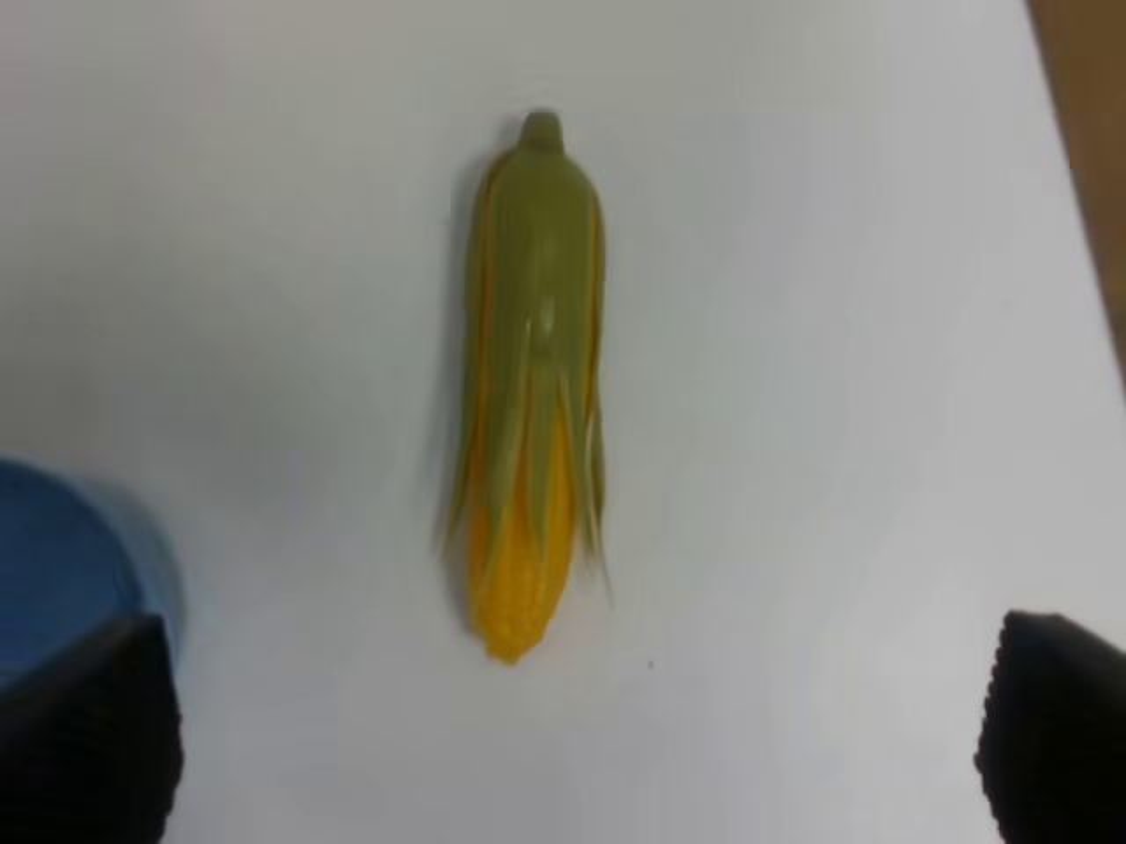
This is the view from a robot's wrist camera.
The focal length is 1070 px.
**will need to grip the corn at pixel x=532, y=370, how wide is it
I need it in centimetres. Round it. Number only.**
5

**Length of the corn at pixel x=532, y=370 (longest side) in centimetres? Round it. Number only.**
20

